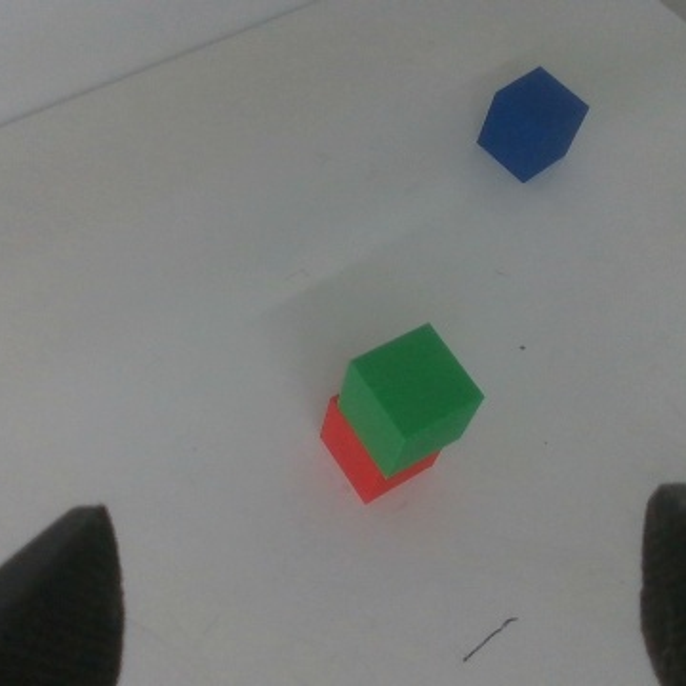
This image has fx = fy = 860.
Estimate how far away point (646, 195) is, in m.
0.662
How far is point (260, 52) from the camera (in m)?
0.692
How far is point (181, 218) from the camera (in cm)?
59.4
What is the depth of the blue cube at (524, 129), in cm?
61.7
